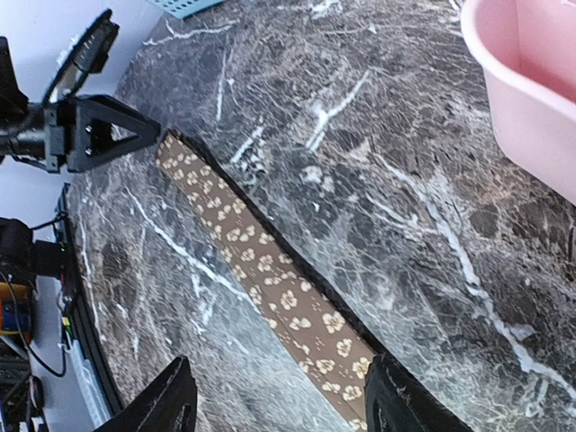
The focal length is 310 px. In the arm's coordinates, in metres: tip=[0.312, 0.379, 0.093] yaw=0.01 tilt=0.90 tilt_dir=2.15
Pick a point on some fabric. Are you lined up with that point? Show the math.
Fabric: at (320, 339)
Spot straight below the gripper: (359, 344)
Offset right in the image ≈ -0.023 m
Offset up in the image ≈ 0.001 m
Image right, in the arm's axes = (cos(yaw), sin(yaw)) = (cos(0.01), sin(0.01)) = (1.000, 0.010)
Image up, in the arm's axes = (-sin(yaw), cos(yaw)) = (-0.010, 1.000)
Move = offset right * image right + offset up * image up = -0.023 * (1.000, 0.010) + 0.001 * (-0.010, 1.000) = (-0.023, 0.001) m
Target = tip + move = (0.312, 0.379) + (-0.023, 0.001) = (0.289, 0.380) m
Length of the move = sqrt((-0.023)^2 + 0.001^2) = 0.023 m
Lined up (within 0.02 m)? 0.023 >= 0.02, so no
